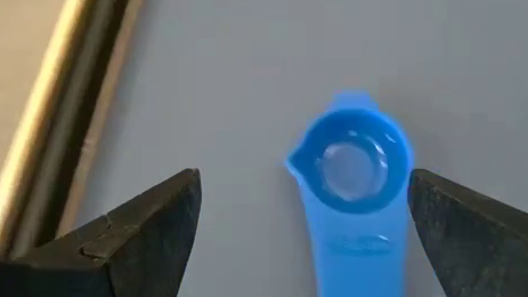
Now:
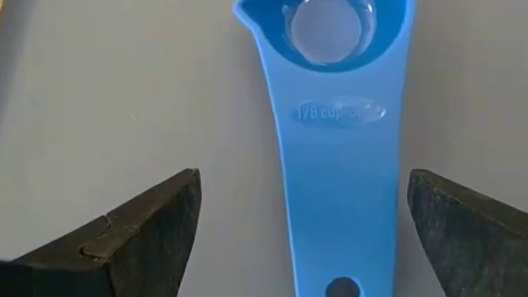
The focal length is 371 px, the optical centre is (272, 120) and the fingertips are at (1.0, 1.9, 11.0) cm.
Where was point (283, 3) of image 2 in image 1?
[317, 157]
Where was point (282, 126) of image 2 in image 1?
[318, 252]
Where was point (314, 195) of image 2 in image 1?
out of view
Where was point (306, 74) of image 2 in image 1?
[337, 215]
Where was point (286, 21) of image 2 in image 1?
[320, 170]
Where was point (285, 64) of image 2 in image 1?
[322, 207]
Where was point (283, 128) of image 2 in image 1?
[320, 254]
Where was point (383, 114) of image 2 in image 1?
[394, 245]
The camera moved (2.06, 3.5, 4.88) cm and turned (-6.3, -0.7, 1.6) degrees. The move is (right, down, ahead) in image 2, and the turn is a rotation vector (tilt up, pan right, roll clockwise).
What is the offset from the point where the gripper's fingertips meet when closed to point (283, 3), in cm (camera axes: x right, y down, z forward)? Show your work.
Same point in image 1: (317, 157)
Lens distortion: small
With the camera's turn undone = (317, 157) rotated by (6.3, 0.7, -1.6) degrees = (322, 115)
Disparity in y = 115 − 3 = 112 px
Pixels from centre = 115 − 120 = -5 px
Depth = (focal length × move down − pixels from centre × move ahead) / disparity = (371 × 3.5 − (-5) × 4.88) / 112 = (1298.5 − (-24.4)) / 112 = 1322.9 / 112 = 11.8 cm
Right of the camera = (x − centre x) × depth / focal length = (283 − 272) × 11.8 / 371 = 0.3 cm
Down from the camera = (y − centre y) × depth / focal length = (3 − 120) × 11.8 / 371 = -3.7 cm
Offset = (right, down, depth) − fingertips = (0.3, -3.7, 11.8) − (1.0, 1.9, 11.0) = (-0.7, -5.6, 0.8) cm
Between the fingers? no
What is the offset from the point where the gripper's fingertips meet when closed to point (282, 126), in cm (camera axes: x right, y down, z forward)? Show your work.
Same point in image 1: (318, 252)
Lens distortion: small
With the camera's turn undone = (318, 252) rotated by (6.3, 0.7, -1.6) degrees = (324, 206)
Disparity in y = 206 − 126 = 80 px
Pixels from centre = 206 − 120 = 86 px
Depth = (focal length × move down − pixels from centre × move ahead) / disparity = (371 × 3.5 − 86 × 4.88) / 80 = (1298.5 − 419.68) / 80 = 878.82 / 80 = 11.0 cm
Right of the camera = (x − centre x) × depth / focal length = (282 − 272) × 11.0 / 371 = 0.3 cm
Down from the camera = (y − centre y) × depth / focal length = (126 − 120) × 11.0 / 371 = 0.2 cm
Offset = (right, down, depth) − fingertips = (0.3, 0.2, 11.0) − (1.0, 1.9, 11.0) = (-0.7, -1.7, 0.0) cm
Between the fingers? maybe
